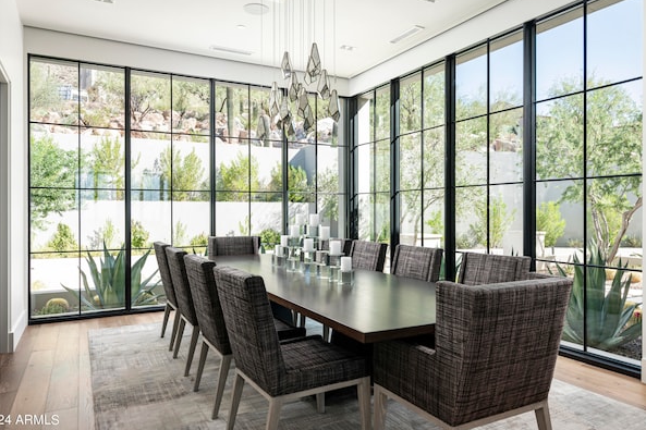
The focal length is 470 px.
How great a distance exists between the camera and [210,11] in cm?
424

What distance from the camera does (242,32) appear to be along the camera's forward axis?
4755mm

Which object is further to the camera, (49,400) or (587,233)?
(587,233)

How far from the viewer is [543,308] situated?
175 centimetres

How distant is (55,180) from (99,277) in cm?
111

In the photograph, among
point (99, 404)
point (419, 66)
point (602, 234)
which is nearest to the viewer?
point (99, 404)

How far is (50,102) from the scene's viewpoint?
483cm

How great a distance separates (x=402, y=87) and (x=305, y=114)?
8.44ft

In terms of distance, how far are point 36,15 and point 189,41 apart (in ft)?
4.58

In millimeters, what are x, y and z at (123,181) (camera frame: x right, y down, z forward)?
(-2194, -373, 5171)

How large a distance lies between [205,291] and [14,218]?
256cm

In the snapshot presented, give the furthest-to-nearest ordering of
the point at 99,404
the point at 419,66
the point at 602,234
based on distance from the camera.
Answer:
the point at 419,66, the point at 602,234, the point at 99,404

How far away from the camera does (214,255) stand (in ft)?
14.7

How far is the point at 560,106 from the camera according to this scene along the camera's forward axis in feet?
12.1

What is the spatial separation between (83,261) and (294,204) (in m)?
2.53

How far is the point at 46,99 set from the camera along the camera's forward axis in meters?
4.82

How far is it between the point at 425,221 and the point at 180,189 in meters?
2.83

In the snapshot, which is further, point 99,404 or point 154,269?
point 154,269

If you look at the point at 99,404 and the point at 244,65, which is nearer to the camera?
the point at 99,404

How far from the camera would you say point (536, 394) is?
1898mm

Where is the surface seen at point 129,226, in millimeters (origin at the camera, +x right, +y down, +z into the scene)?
(-2137, 131, 5184)

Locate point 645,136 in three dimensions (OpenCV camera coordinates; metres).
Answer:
(2.12, -0.52, 3.03)

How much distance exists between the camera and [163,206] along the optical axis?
5.36 m
